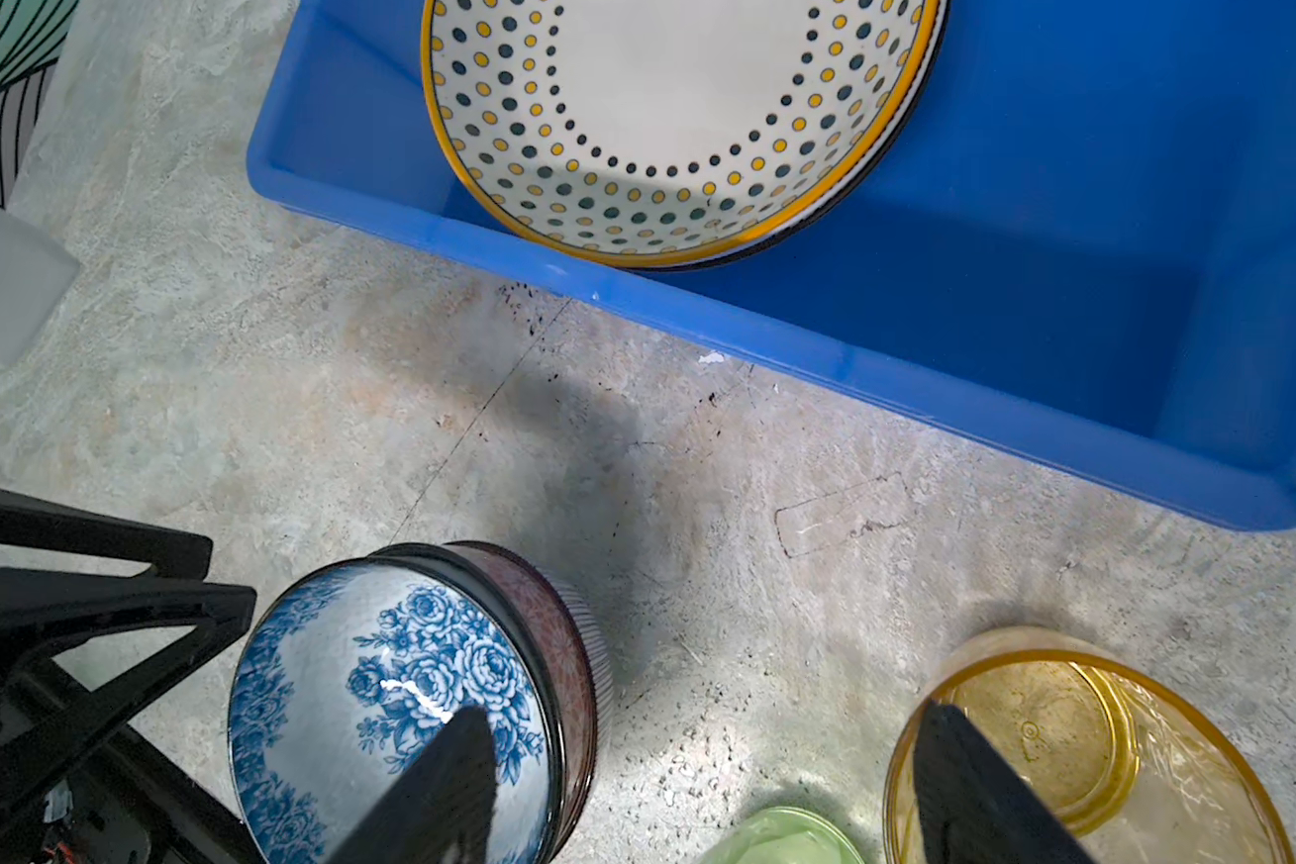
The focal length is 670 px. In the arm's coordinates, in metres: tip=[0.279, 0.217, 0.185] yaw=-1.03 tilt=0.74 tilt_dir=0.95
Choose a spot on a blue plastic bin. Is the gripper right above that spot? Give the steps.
Blue plastic bin: pixel (1165, 189)
Where the gripper would land: (851, 590)
Error right in the image ≈ 0.118 m
Error up in the image ≈ 0.134 m
Image right, in the arm's axes = (cos(yaw), sin(yaw)) = (cos(-1.03), sin(-1.03)) = (0.515, -0.857)
Image up, in the arm's axes = (-sin(yaw), cos(yaw)) = (0.857, 0.515)
Move = error right * image right + error up * image up = 0.118 * (0.515, -0.857) + 0.134 * (0.857, 0.515) = (0.176, -0.032) m
Goal = tip + move = (0.279, 0.217) + (0.176, -0.032) = (0.455, 0.185) m
Length of the move = sqrt(0.176^2 + (-0.032)^2) = 0.179 m
Lined up (within 0.02 m)? 0.179 >= 0.02, so no
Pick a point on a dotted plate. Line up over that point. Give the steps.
Dotted plate: pixel (680, 13)
Where the gripper would land: (851, 590)
Error right in the image ≈ -0.054 m
Error up in the image ≈ 0.220 m
Image right, in the arm's axes = (cos(yaw), sin(yaw)) = (cos(-1.03), sin(-1.03)) = (0.515, -0.857)
Image up, in the arm's axes = (-sin(yaw), cos(yaw)) = (0.857, 0.515)
Move = error right * image right + error up * image up = -0.054 * (0.515, -0.857) + 0.220 * (0.857, 0.515) = (0.161, 0.160) m
Goal = tip + move = (0.279, 0.217) + (0.161, 0.160) = (0.440, 0.377) m
Length of the move = sqrt(0.161^2 + 0.160^2) = 0.227 m
Lined up before the move (within 0.02 m)? 0.227 >= 0.02, so no
